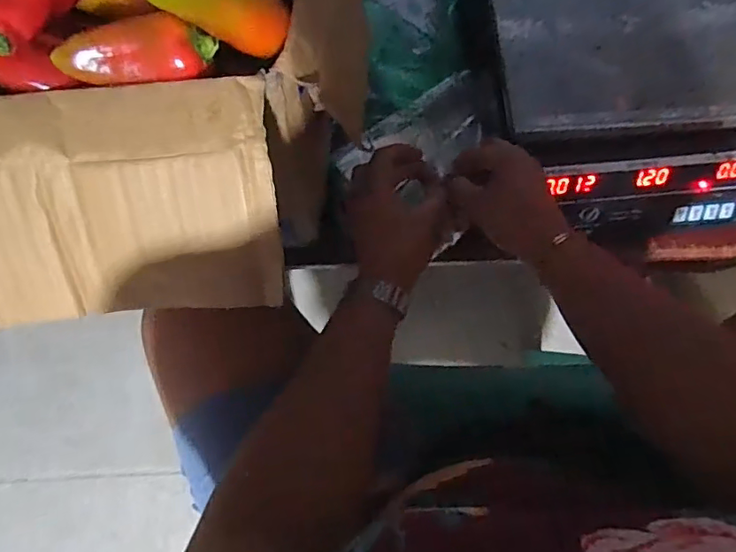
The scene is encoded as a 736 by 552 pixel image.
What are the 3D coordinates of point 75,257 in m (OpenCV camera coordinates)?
(-0.152, -0.010, 0.271)

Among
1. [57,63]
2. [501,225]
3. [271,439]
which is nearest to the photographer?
[57,63]

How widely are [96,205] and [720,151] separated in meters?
0.536

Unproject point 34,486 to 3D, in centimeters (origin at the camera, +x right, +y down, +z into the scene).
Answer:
(-57.5, 35.9, 93.2)

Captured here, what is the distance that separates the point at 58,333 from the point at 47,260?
0.785 metres

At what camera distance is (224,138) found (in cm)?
24.9

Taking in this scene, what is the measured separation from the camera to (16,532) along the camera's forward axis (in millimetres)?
908

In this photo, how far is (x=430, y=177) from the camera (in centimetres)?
44.6

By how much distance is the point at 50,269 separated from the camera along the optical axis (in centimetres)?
27.3

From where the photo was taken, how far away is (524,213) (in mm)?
408

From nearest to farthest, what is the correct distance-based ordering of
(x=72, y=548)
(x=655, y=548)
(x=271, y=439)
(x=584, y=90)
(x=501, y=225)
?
(x=655, y=548)
(x=271, y=439)
(x=501, y=225)
(x=584, y=90)
(x=72, y=548)

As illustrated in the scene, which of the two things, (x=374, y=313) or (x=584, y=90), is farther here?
(x=584, y=90)

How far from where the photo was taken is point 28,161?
9.64 inches

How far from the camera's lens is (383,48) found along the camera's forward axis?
559 mm

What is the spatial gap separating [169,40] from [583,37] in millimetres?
387

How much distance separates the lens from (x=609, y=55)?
1.525 ft

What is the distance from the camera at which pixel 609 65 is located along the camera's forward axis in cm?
46.4

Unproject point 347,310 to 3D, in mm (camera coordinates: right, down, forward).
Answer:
(-17, 25, 417)

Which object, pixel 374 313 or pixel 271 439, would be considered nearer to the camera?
pixel 271 439

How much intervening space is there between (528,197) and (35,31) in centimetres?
33.5

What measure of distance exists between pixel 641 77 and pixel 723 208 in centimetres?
16.8

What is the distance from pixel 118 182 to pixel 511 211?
0.940 feet

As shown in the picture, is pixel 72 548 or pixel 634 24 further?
pixel 72 548
